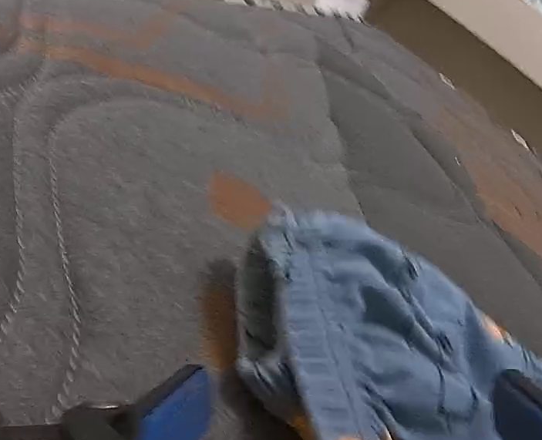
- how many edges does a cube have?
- A cube has 12 edges.
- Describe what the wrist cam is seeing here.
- A crumpled piece of blue denim-like fabric lies on a grey quilted surface with curved stitching and orange-brown markings. Dark and blue gripper tips show at the bottom left and right edges. The image is a bit blurry, and there's a pale edge in the top right corner.
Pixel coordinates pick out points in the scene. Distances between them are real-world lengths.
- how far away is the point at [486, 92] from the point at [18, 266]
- Roughly 2.182 m in a straight line.
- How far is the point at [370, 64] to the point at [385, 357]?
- Around 0.744 m, point to point.
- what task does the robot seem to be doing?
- It looks like it's handling or about to grasp a piece of clothing, maybe to pick it up or fold it.
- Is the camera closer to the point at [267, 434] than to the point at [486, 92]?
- yes
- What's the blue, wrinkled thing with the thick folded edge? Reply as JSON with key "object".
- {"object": "crumpled denim-like garment or cloth"}
